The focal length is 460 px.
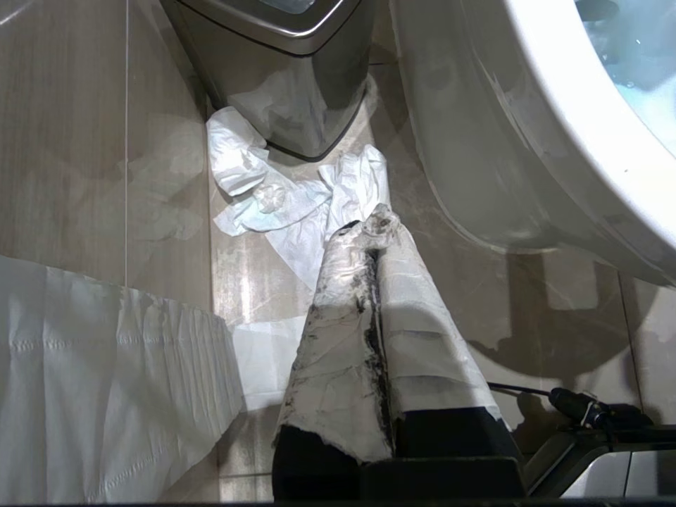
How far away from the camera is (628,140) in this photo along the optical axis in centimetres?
20.9

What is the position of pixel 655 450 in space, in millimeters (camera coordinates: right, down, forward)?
(289, 180, 416)

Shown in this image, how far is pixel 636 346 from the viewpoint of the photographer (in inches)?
27.14

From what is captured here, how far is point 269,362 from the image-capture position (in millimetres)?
690

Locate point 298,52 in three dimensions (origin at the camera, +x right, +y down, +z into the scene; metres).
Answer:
(-0.037, -0.191, 0.435)

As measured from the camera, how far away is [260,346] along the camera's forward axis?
2.276 ft

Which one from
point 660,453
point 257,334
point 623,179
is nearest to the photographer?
point 623,179

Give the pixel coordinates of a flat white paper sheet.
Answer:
(37,367)

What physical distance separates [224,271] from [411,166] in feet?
1.119

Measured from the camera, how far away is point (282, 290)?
0.708 meters

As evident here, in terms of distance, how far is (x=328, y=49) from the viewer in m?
0.458

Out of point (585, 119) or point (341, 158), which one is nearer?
point (585, 119)

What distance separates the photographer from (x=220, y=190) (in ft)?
2.368

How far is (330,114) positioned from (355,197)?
13.1 centimetres

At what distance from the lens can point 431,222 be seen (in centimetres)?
72.5

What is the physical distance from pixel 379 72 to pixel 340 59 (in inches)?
11.20

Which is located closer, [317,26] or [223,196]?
[317,26]

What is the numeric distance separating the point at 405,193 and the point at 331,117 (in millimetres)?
189
